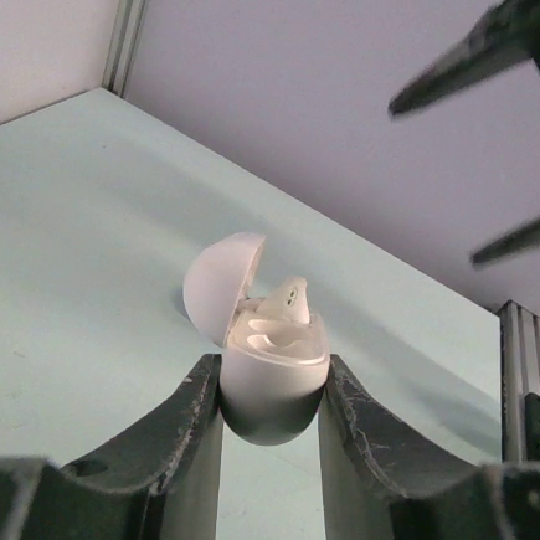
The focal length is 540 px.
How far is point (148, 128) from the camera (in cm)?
78.5
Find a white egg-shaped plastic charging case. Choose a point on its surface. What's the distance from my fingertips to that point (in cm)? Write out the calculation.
Where the fingertips would meet: pixel (275, 367), depth ~ 14.9 cm
White egg-shaped plastic charging case: pixel (268, 332), depth ~ 12.2 cm
Forward = object depth - fingertip depth = 12.2 - 14.9 = -2.7 cm
Right of the fingertips ~ -0.1 cm
Down from the fingertips ~ -1.1 cm
Total distance = sqrt(forward**2 + right**2 + down**2) = sqrt((-2.7)**2 + (-0.1)**2 + (-1.1)**2) = 2.9 cm
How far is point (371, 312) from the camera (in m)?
0.689
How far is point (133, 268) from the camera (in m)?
0.566
